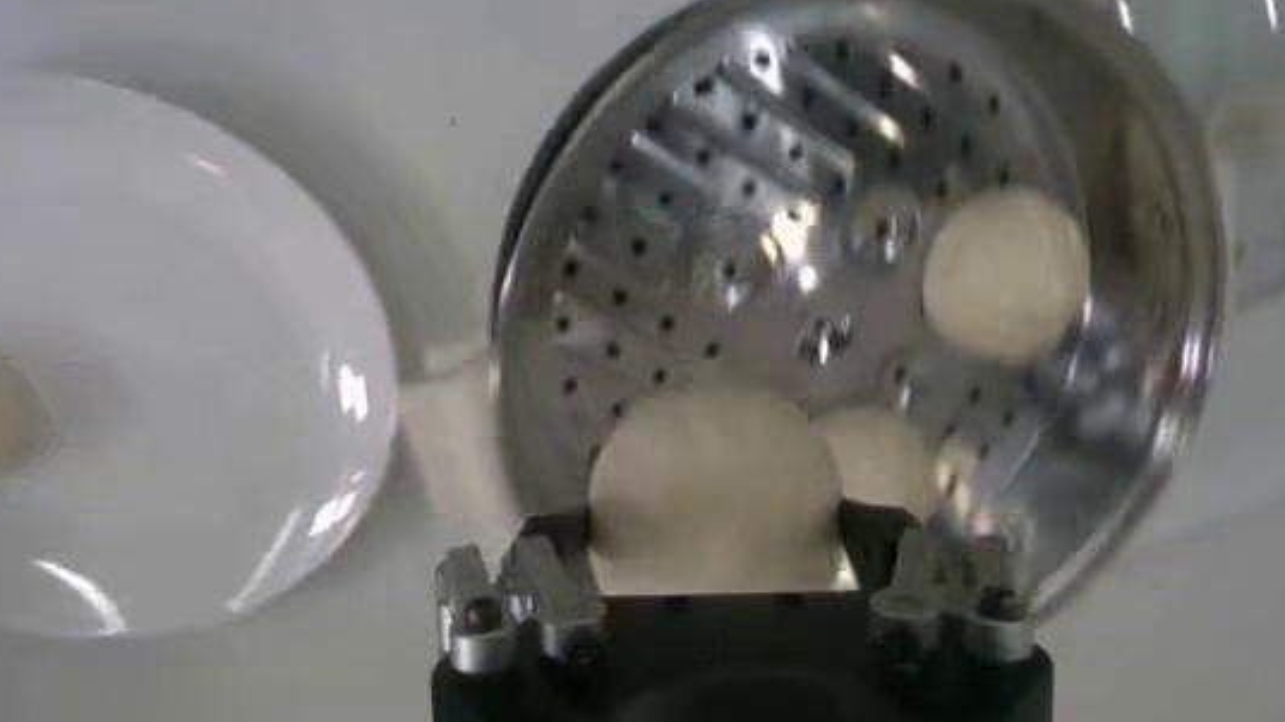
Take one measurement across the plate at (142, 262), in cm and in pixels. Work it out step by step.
Physical span ≈ 20.8 cm
Edges: (5, 357), (391, 357)
Span in pixels = 391 - 5 = 386 px
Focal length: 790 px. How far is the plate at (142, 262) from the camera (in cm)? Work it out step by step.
Depth = focal length * physical span / span in pixels = 790 * 20.8 / 386 = 42.6 cm
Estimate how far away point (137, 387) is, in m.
0.45
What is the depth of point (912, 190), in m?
0.36
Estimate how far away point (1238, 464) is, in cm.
66.0
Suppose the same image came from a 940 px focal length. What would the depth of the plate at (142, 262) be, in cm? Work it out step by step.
Depth = focal length * physical span / span in pixels = 940 * 20.8 / 386 = 50.7 cm
